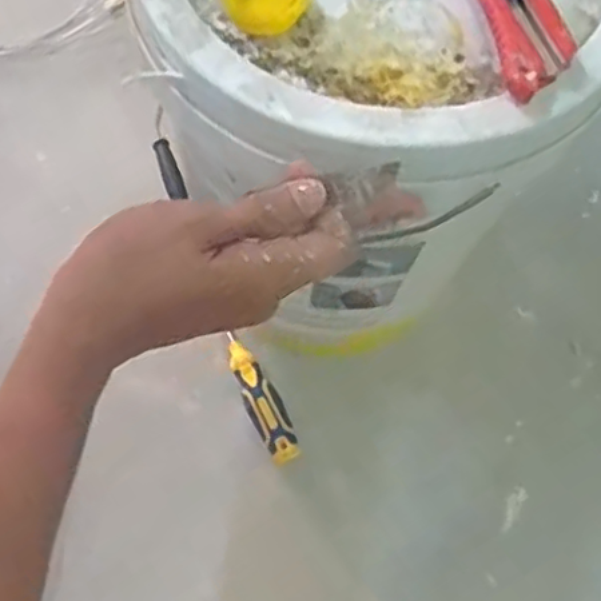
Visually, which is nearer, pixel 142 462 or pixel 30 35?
pixel 142 462

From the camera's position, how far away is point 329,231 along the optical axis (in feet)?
1.194

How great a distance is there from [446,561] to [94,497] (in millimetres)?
316

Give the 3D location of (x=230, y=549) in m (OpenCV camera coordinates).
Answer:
(-0.062, 0.219, 0.663)

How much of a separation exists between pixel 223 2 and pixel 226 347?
362mm

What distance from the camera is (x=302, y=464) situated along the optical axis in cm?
69.2

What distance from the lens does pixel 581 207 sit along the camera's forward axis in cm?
79.8

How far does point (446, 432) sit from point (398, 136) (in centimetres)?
39.5

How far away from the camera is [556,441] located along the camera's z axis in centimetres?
70.2

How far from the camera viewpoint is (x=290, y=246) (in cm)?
34.8

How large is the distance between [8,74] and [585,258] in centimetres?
63.3

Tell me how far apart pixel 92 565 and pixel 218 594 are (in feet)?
0.371

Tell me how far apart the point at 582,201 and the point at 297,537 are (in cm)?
44.5

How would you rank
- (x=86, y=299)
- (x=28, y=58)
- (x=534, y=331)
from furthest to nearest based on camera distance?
(x=28, y=58)
(x=534, y=331)
(x=86, y=299)

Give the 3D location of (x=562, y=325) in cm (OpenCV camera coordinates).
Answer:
(24.9, 2.4, 74.0)

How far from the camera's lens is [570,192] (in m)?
0.801

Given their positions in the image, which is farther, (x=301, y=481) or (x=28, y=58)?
(x=28, y=58)

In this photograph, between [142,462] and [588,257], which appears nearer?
[142,462]

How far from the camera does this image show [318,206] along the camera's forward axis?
14.04 inches

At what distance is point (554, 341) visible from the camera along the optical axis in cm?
73.7

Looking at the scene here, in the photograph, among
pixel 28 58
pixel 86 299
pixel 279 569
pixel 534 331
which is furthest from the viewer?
pixel 28 58

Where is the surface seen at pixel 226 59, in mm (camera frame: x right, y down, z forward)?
(-38, -121, 384)

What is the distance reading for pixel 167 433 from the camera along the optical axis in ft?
2.267
